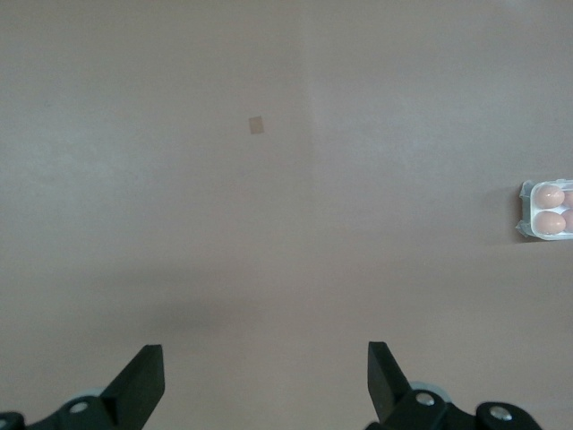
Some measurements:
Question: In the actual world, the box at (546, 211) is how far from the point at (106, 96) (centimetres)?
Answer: The distance from the box at (546, 211) to the point at (106, 96) is 79.6 centimetres.

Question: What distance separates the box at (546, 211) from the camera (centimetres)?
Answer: The camera depth at the box at (546, 211) is 59.9 centimetres.

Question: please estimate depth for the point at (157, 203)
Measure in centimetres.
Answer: The estimated depth of the point at (157, 203) from the camera is 62.1 centimetres.

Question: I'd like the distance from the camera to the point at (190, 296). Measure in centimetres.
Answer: The image puts the point at (190, 296) at a depth of 63.5 centimetres.

